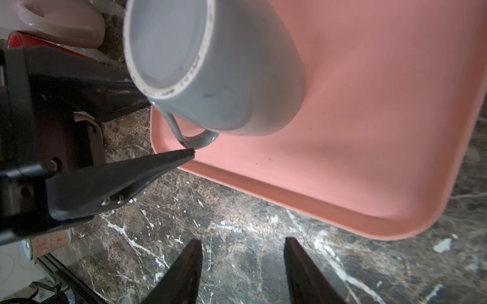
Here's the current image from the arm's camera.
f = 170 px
Prompt: If only the right half of the picture were kept, would the part of the pink tray at <361, 165> be cropped out?
Response: no

Prompt: Would the pink tray at <361, 165> get closer to the centre if the camera's view shifted left?
Response: no

